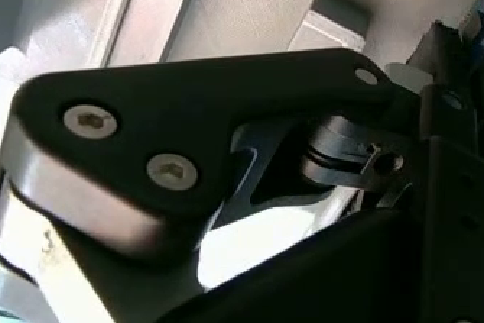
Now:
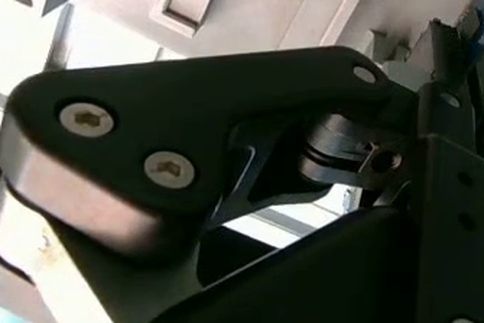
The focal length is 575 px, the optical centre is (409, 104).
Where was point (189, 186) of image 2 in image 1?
on the gripper
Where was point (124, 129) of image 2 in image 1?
on the gripper
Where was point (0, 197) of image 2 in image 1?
on the gripper
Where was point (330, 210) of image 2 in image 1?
hidden
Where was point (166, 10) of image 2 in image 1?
hidden
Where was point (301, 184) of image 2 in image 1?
on the gripper
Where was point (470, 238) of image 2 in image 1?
on the gripper
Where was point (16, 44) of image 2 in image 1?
out of view
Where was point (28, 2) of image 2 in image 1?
out of view
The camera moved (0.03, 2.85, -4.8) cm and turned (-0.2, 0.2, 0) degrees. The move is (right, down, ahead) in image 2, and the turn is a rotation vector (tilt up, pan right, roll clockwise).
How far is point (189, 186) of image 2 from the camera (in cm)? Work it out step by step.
Same point in image 1: it moves with the camera, so can't triangulate
Depth by eye ≈ 7.6 cm
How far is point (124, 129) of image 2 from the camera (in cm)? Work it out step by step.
Same point in image 1: it moves with the camera, so can't triangulate
Depth by eye ≈ 7.8 cm
